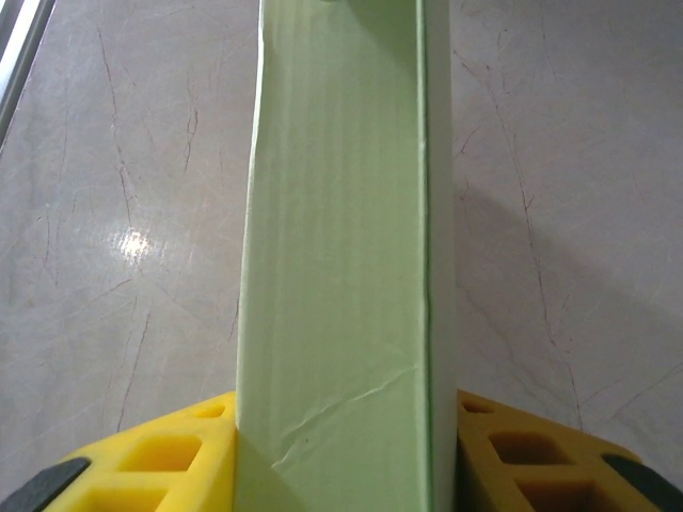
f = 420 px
**What's the distance to the point at (81, 401) from the camera position, in cm?**
17.3 cm

**Does the camera see the point at (97, 21) at a greater distance than the point at (601, 409)? Answer yes or no.**
yes

**Tell me the distance from the viewpoint to the point at (346, 140). Measure in cm.**
8.2 cm

**From the camera, how far is the point at (163, 261), in cm?**
18.8 cm

**What depth would a depth sensor at the camera report for the point at (237, 243), in cm?**
18.9 cm

